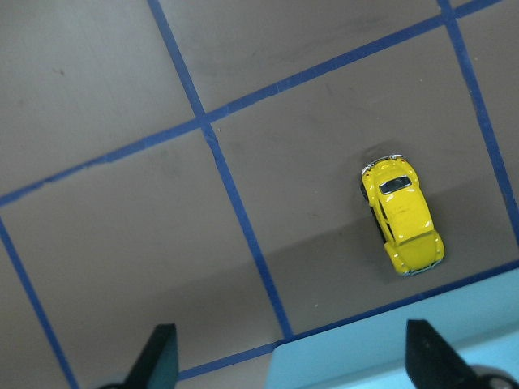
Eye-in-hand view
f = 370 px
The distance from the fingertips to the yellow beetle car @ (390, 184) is 210 millimetres.
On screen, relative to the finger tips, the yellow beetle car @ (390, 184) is higher.
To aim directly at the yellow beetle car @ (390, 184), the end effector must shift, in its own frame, up.
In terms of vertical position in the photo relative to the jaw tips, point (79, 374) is further down.
